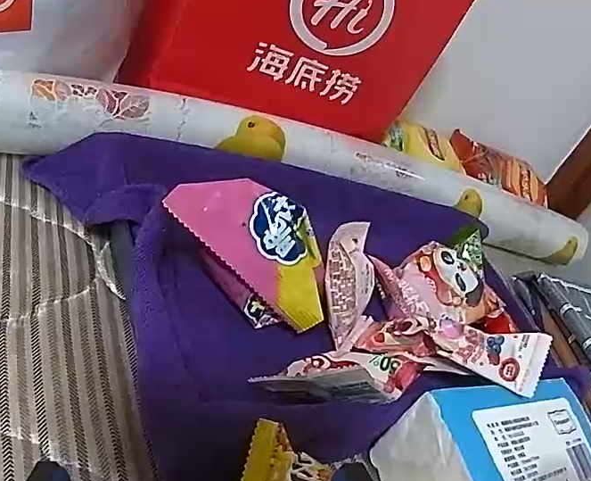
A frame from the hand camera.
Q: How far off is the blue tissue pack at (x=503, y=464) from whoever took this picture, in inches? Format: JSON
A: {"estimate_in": 9.2}
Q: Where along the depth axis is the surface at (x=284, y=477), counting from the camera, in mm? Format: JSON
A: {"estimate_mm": 194}
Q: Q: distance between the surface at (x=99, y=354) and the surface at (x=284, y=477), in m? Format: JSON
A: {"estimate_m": 0.109}
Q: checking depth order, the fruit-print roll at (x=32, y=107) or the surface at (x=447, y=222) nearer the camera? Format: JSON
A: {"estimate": "fruit-print roll at (x=32, y=107)"}
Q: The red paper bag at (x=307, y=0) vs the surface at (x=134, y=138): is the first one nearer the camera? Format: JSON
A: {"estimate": false}
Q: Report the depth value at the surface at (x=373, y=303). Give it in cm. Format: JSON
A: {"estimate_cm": 38.0}
